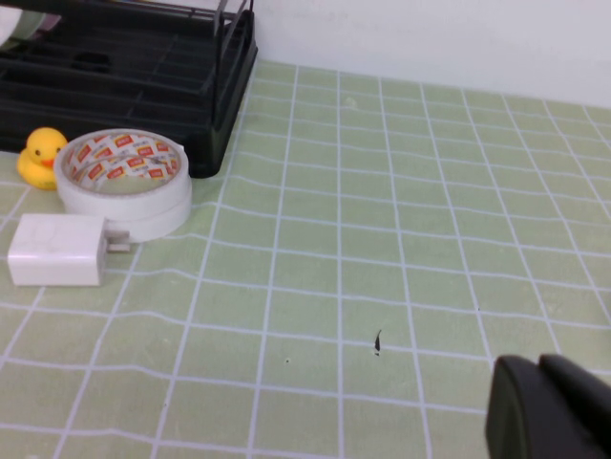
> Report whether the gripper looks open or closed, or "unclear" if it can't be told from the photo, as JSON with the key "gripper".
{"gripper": "unclear"}
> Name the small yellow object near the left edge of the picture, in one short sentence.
It is a yellow toy duck with an orange beak.
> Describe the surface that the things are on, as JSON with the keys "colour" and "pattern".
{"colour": "green", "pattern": "grid of pale lines"}
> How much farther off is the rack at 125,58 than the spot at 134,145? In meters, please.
0.136
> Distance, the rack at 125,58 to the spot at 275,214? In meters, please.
0.260
